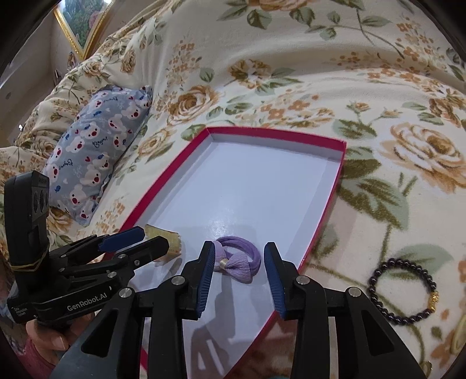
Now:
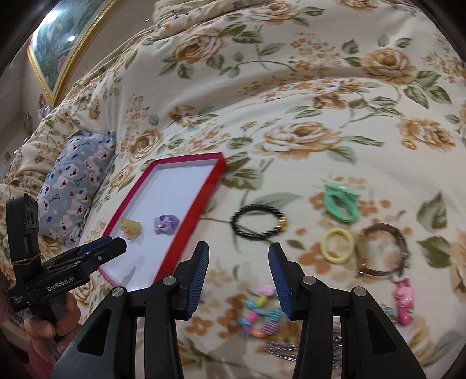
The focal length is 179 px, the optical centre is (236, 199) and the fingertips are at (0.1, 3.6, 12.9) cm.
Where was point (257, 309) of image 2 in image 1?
out of view
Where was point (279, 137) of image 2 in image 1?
[414, 142]
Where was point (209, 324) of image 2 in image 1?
out of view
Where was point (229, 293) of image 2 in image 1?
out of view
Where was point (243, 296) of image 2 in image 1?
out of view
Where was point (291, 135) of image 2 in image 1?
[428, 146]
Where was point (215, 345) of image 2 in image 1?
out of view
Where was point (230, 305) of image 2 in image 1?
out of view
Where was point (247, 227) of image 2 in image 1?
[391, 301]
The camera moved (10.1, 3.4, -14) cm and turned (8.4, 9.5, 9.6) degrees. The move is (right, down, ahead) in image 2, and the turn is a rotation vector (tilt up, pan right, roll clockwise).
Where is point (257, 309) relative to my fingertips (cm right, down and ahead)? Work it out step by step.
In image 1: out of view, so can't triangulate
Depth: about 14.3 cm
Right of the camera: about 1.9 cm
Down from the camera: about 10.2 cm
Offset = (right, down, depth) - fingertips = (1.9, 10.2, 14.3) - (0.1, 3.6, 12.9) = (1.8, 6.6, 1.4) cm
Between the fingers? no
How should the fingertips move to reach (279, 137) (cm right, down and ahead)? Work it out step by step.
In image 1: (414, 142)
Lens distortion: too large to triangulate
Depth: about 31.3 cm
Right of the camera: about 8.0 cm
Down from the camera: about -11.6 cm
Offset = (right, down, depth) - fingertips = (8.0, -11.6, 31.3) - (0.1, 3.6, 12.9) = (7.9, -15.2, 18.4) cm
Between the fingers? no
